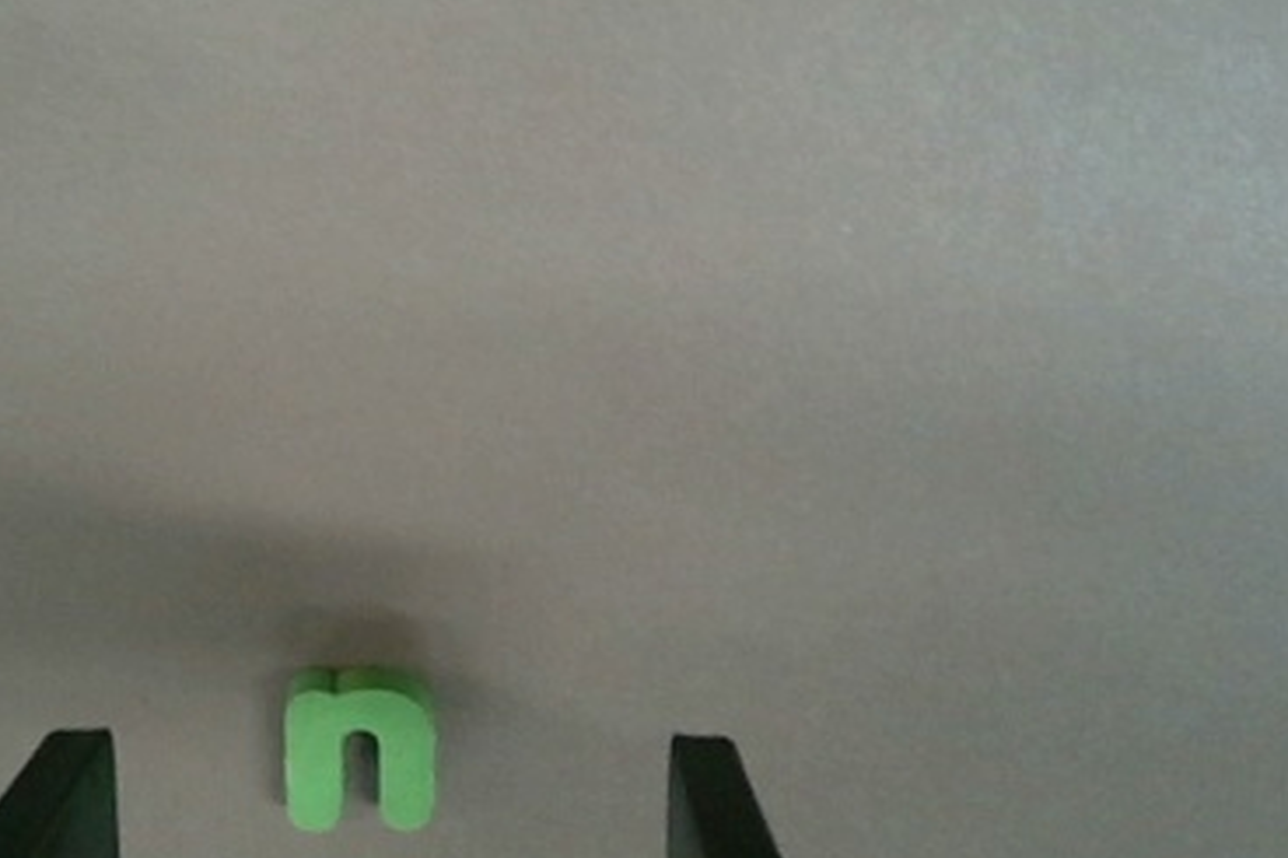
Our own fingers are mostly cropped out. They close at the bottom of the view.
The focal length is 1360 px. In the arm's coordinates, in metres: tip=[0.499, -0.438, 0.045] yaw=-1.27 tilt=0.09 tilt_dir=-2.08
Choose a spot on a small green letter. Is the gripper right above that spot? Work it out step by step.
Small green letter: pixel (362, 747)
Where the gripper would land: (388, 695)
Gap right in the picture ~ -0.005 m
Gap up in the picture ~ -0.012 m
Picture right, in the arm's axes = (cos(yaw), sin(yaw)) = (cos(-1.27), sin(-1.27)) = (0.296, -0.955)
Picture up, in the arm's axes = (-sin(yaw), cos(yaw)) = (0.955, 0.296)
Move = gap right * picture right + gap up * picture up = -0.005 * (0.296, -0.955) + (-0.012) * (0.955, 0.296) = (-0.013, 0.001) m
Goal = tip + move = (0.499, -0.438) + (-0.013, 0.001) = (0.486, -0.437) m
Distance to move = sqrt((-0.013)**2 + 0.001**2) = 0.013 m
Lined up (within 0.02 m)? 0.013 < 0.02, so yes
